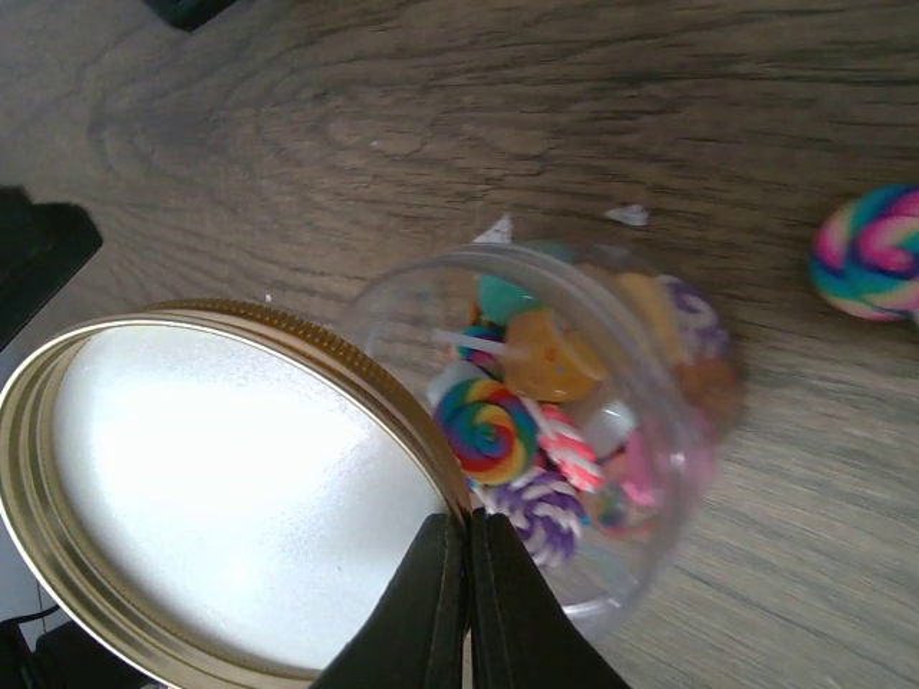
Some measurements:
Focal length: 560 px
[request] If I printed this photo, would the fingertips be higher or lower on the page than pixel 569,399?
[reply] Lower.
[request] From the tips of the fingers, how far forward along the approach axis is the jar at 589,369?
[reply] 3.1 cm.
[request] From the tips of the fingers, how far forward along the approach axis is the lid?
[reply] 1.3 cm.
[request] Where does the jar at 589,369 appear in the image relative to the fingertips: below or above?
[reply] Above.
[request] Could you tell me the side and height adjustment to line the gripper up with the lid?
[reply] 4.7 cm to the left; 0.3 cm up.
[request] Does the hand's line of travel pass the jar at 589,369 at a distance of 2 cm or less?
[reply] No.
